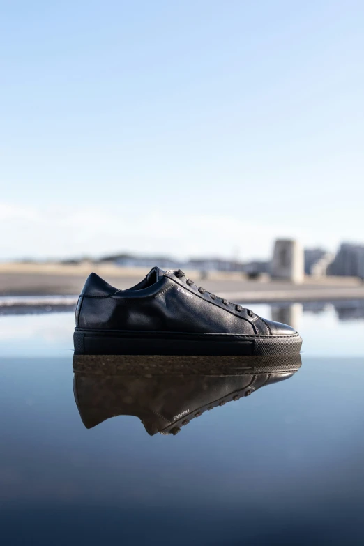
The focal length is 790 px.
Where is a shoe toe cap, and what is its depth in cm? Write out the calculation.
Location: (280, 328)
Edge pixels: (264, 321), (296, 333)
Apparent size = √((296 − 264)² + (333 − 321)²) = 34 px
Actual size ≈ 4.7 cm
Depth = focal length × actual size ÷ apparent size = 790 × 4.7 ÷ 34 = 109.2 cm
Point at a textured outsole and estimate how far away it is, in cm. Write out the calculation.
Location: (184, 344)
Edge pixels: (73, 340), (301, 344)
Apparent size = √((301 − 73)² + (344 − 340)²) = 228 px
Actual size ≈ 30.1 cm
Depth = focal length × actual size ÷ apparent size = 790 × 30.1 ÷ 228 = 104.3 cm
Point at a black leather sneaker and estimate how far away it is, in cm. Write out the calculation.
Location: (172, 321)
Edge pixels: (76, 311), (298, 334)
Apparent size = √((298 − 76)² + (334 − 311)²) = 223 px
Actual size ≈ 29.4 cm
Depth = focal length × actual size ÷ apparent size = 790 × 29.4 ÷ 223 = 104.2 cm
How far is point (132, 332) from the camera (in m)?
1.034
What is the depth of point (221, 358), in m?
1.037
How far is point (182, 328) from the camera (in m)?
1.037
